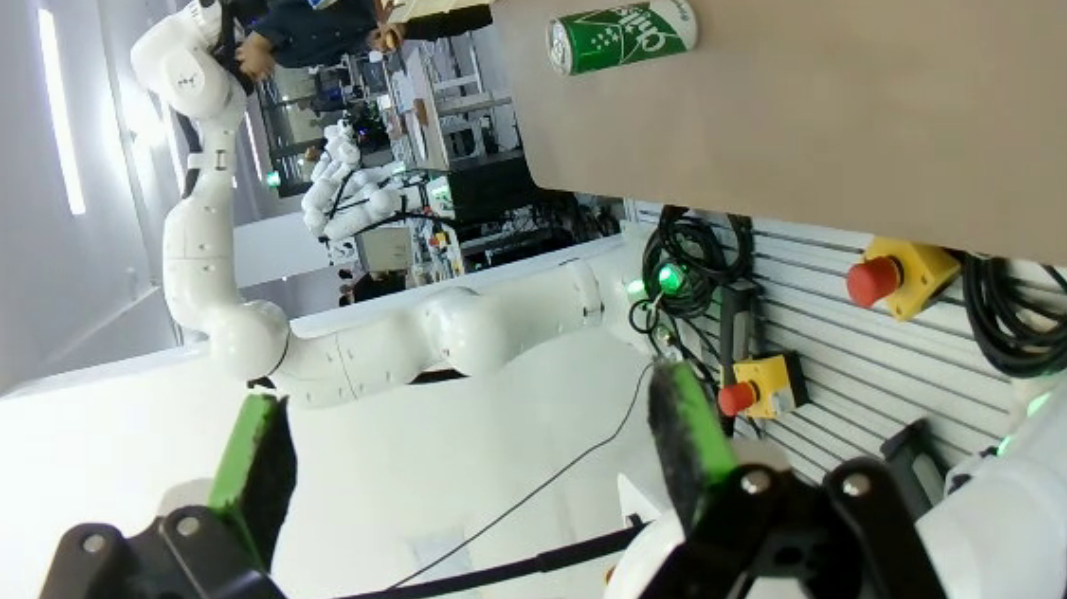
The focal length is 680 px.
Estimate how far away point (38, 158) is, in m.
2.789
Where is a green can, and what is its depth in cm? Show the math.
Pixel: (624, 35)
Endpoints: (616, 7), (627, 63)
Apparent size = √((627 − 616)² + (63 − 7)²) = 57 px
Real size ≈ 5.1 cm
Depth = focal length × real size ÷ apparent size = 680 × 5.1 ÷ 57 = 60.8 cm
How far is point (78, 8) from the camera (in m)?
3.552
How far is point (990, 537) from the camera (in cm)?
25.4
